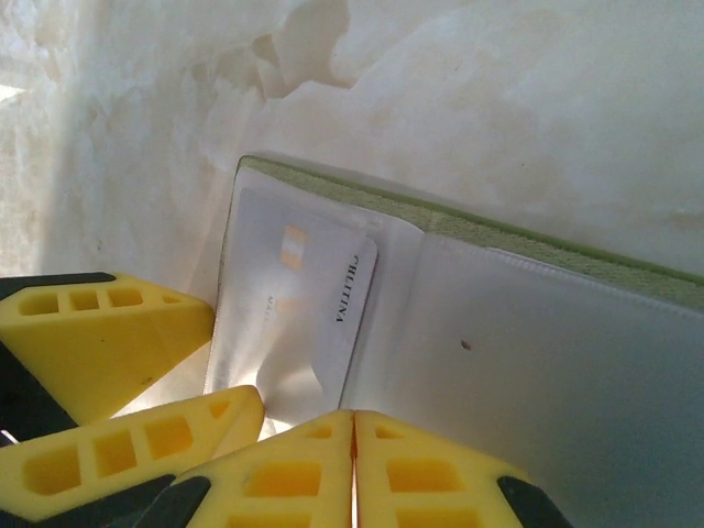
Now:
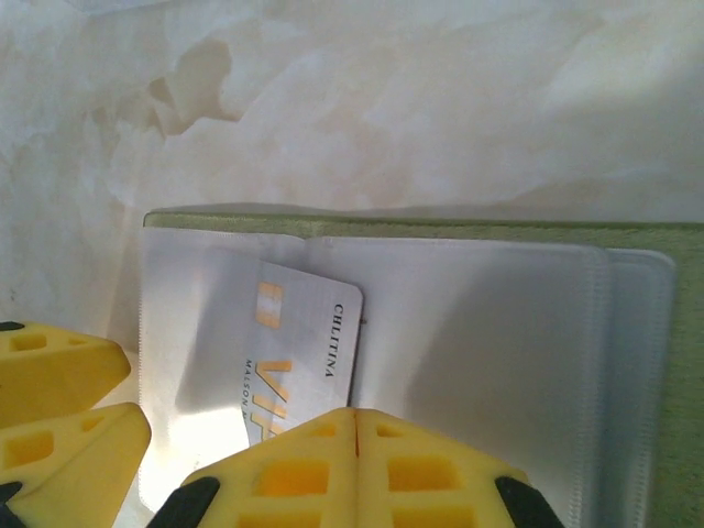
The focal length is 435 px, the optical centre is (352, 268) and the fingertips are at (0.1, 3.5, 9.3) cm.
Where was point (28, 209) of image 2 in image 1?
[120, 161]
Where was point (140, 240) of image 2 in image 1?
[229, 198]
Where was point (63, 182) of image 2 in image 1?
[156, 137]
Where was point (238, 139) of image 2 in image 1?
[347, 107]
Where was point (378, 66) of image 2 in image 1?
[535, 33]
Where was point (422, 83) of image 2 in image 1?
[592, 57]
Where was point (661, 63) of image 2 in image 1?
out of view
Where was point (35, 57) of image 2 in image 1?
[140, 8]
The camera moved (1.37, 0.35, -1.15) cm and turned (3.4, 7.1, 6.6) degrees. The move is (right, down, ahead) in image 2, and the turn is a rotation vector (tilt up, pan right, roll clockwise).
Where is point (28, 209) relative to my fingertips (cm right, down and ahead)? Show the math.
Match in image 1: (120, 161)
Lens distortion: small, but there's too little parallax to triangulate reliably
Depth by eye ~ 20.0 cm
Right of the camera ~ -15.2 cm
Down from the camera ~ -2.8 cm
Offset = (right, down, depth) - fingertips = (-15.2, -2.8, 20.0) - (0.1, 3.5, 9.3) = (-15.3, -6.3, 10.7) cm
Between the fingers? no
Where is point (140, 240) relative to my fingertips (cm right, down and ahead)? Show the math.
Match in image 1: (229, 198)
Lens distortion: small
With the camera's turn undone = (229, 198) rotated by (-3.4, -7.1, -6.6) degrees = (163, 240)
Parallax in x = 163 - 140 = 23 px
Pixels from centre = 163 - 352 = -189 px
Depth = (focal length * move right - pixels from centre * move ahead) / parallax = (435 * 1.37 - (-189) * (-1.15)) / 23 = (595.95 - 217.35) / 23 = 378.6 / 23 = 16.5 cm
Right of the camera = (x - centre x) * depth / focal length = (140 - 352) * 16.5 / 435 = -8.0 cm
Down from the camera = (y - centre y) * depth / focal length = (240 - 268) * 16.5 / 435 = -1.1 cm
Offset = (right, down, depth) - fingertips = (-8.0, -1.1, 16.5) - (0.1, 3.5, 9.3) = (-8.1, -4.6, 7.2) cm
Between the fingers? no
